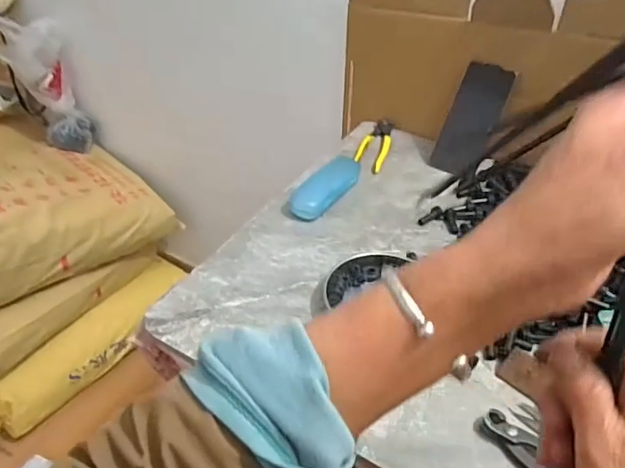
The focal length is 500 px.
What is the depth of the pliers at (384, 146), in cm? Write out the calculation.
Edges: (380, 120), (358, 164)
Real size across the line of sight: about 8.3 cm
Apparent size = sqrt((380 - 358)^2 + (164 - 120)^2) = 49 px
Distance = focal length * real size / apparent size = 500 * 8.3 / 49 = 84.7 cm
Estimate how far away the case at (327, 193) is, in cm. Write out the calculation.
Edges: (292, 217), (354, 159)
Real size across the line of sight: about 12.3 cm
Apparent size = sqrt((354 - 292)^2 + (217 - 159)^2) = 85 px
Distance = focal length * real size / apparent size = 500 * 12.3 / 85 = 72.4 cm
